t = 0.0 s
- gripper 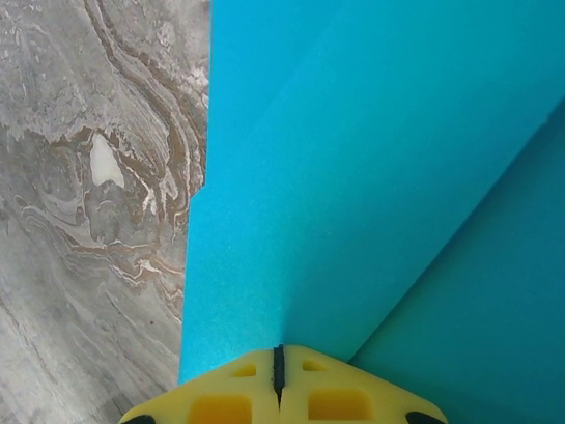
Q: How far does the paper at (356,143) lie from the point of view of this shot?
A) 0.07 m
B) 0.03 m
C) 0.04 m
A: A) 0.07 m
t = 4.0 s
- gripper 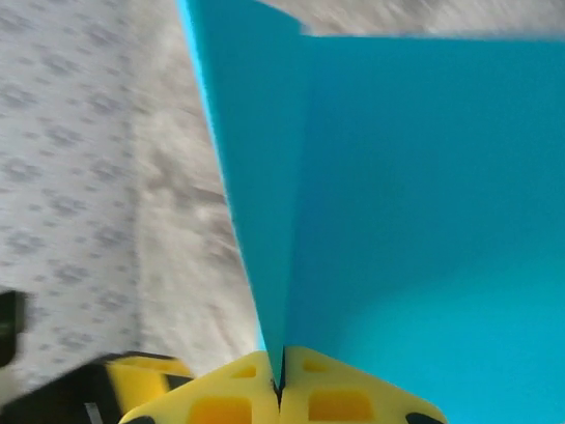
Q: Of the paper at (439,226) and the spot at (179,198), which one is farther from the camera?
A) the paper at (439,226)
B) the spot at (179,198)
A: B) the spot at (179,198)
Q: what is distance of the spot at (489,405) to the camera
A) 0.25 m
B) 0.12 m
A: B) 0.12 m
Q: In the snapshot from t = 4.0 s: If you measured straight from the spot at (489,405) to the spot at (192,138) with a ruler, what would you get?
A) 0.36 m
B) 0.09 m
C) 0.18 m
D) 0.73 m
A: A) 0.36 m
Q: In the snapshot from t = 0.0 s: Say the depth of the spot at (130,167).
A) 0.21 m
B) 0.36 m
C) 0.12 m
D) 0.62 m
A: C) 0.12 m
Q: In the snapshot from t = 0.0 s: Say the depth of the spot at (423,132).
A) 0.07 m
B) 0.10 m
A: A) 0.07 m
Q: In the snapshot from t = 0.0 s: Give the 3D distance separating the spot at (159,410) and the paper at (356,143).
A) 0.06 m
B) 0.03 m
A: A) 0.06 m
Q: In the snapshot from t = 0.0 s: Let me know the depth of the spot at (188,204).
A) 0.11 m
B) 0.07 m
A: A) 0.11 m
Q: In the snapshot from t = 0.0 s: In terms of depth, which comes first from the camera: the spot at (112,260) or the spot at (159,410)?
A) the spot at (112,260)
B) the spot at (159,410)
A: B) the spot at (159,410)
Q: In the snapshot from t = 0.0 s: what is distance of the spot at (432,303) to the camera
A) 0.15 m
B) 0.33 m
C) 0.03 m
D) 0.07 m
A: D) 0.07 m
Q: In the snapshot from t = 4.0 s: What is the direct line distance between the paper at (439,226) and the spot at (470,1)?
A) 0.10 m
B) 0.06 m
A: A) 0.10 m
